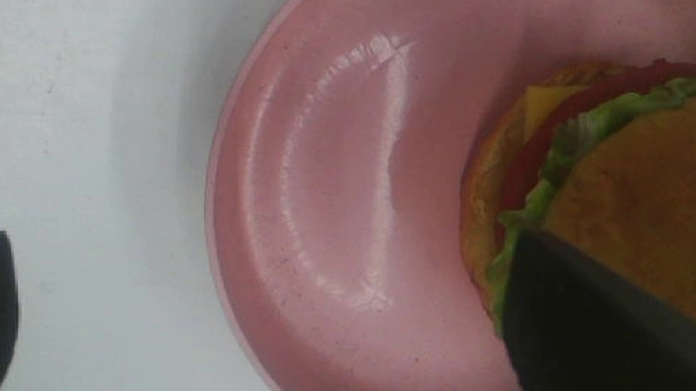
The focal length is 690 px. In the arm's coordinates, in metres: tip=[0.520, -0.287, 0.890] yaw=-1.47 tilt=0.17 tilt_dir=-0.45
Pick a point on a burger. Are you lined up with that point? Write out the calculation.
Burger: pixel (633, 183)
Where the gripper would land: (221, 123)
Error right in the image ≈ 0.105 m
Error up in the image ≈ -0.004 m
Image right, in the arm's axes = (cos(yaw), sin(yaw)) = (cos(-1.47), sin(-1.47)) = (0.101, -0.995)
Image up, in the arm's axes = (-sin(yaw), cos(yaw)) = (0.995, 0.101)
Move = error right × image right + error up × image up = 0.105 × (0.101, -0.995) + (-0.004) × (0.995, 0.101) = (0.007, -0.105) m
Target = tip + move = (0.520, -0.287) + (0.007, -0.105) = (0.527, -0.392) m
Distance to move = √(0.007² + (-0.105)²) = 0.105 m
Lined up (within 0.02 m)? 0.105 ≥ 0.02, so no
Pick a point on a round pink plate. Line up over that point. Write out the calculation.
Round pink plate: pixel (369, 196)
Where the gripper would land: (221, 123)
Error right in the image ≈ 0.057 m
Error up in the image ≈ -0.034 m
Image right, in the arm's axes = (cos(yaw), sin(yaw)) = (cos(-1.47), sin(-1.47)) = (0.101, -0.995)
Image up, in the arm's axes = (-sin(yaw), cos(yaw)) = (0.995, 0.101)
Move = error right × image right + error up × image up = 0.057 × (0.101, -0.995) + (-0.034) × (0.995, 0.101) = (-0.028, -0.060) m
Target = tip + move = (0.520, -0.287) + (-0.028, -0.060) = (0.492, -0.347) m
Distance to move = √((-0.028)² + (-0.060)²) = 0.066 m
Lined up before moving (within 0.02 m)? 0.066 ≥ 0.02, so no
